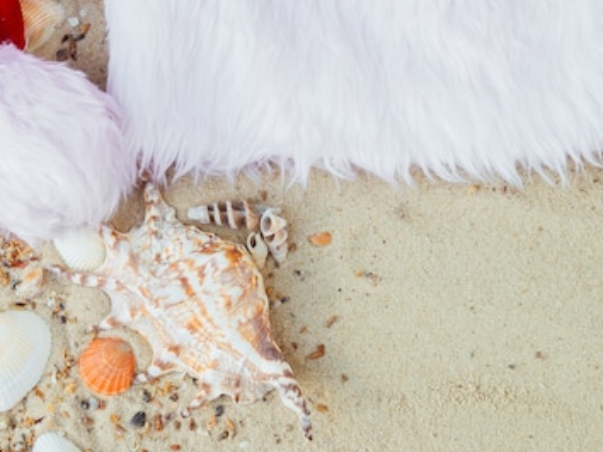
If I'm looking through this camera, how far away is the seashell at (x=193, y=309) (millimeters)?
518 mm.
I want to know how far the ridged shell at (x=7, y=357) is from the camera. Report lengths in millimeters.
531 mm.
